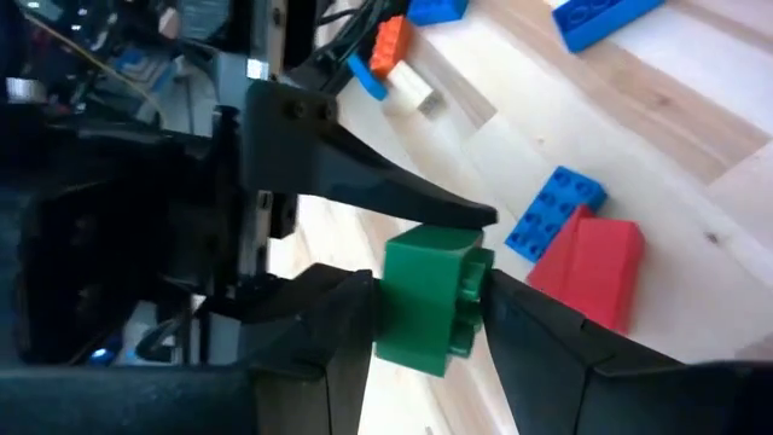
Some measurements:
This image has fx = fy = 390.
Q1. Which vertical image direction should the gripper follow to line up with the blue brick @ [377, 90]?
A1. up

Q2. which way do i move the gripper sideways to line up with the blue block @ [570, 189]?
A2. right

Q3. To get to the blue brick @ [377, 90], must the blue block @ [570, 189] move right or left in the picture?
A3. left

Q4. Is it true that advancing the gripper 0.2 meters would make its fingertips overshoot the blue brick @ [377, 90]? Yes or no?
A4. no

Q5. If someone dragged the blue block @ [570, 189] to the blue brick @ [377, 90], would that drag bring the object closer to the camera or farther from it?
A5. farther

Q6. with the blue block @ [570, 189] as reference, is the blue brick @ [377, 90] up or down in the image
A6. up

